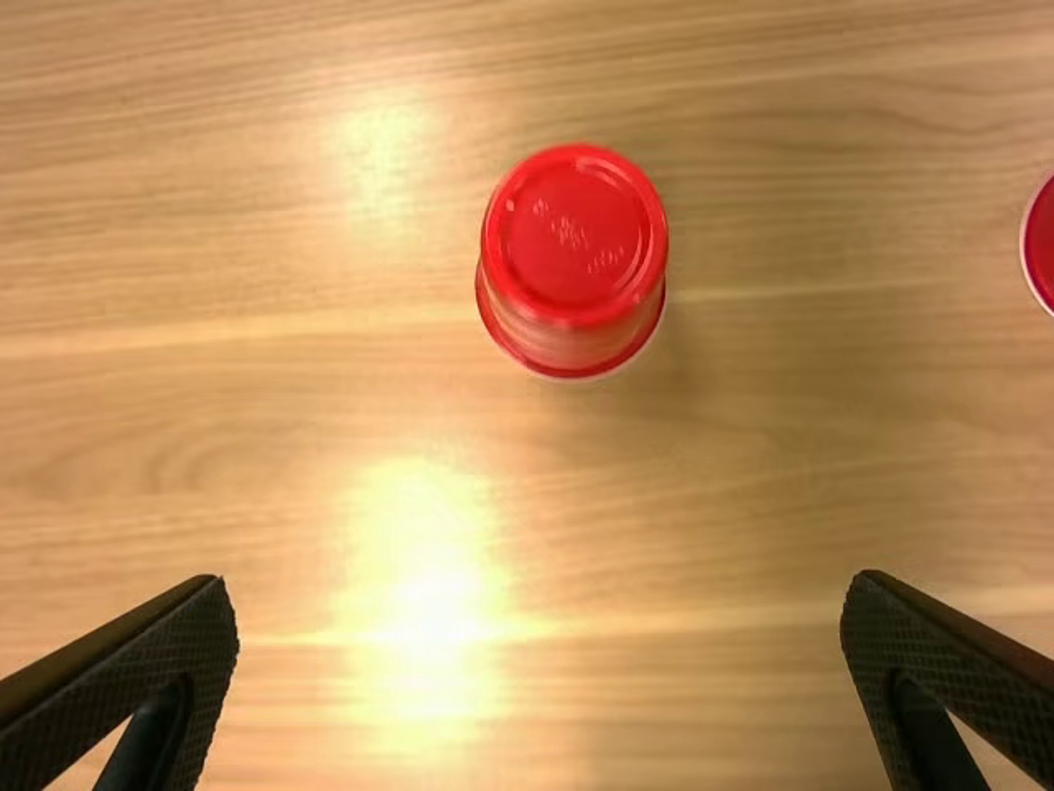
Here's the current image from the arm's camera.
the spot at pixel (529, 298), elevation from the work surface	11.2 cm
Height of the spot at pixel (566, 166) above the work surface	11.1 cm
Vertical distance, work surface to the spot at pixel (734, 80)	0.0 cm
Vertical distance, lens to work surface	32.7 cm
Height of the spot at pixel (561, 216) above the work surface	11.2 cm
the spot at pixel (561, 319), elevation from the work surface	11.2 cm
